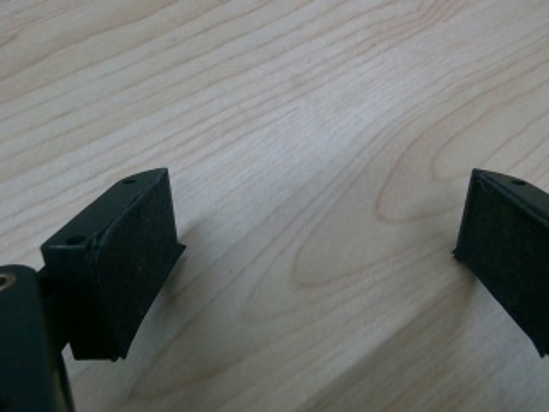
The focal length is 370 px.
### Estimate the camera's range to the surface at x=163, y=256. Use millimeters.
~83mm.

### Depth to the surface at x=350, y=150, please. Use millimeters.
~112mm.

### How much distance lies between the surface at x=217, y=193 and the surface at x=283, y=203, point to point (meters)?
~0.020m.

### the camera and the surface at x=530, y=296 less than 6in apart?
Yep.

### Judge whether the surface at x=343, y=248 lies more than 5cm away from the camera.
Yep.

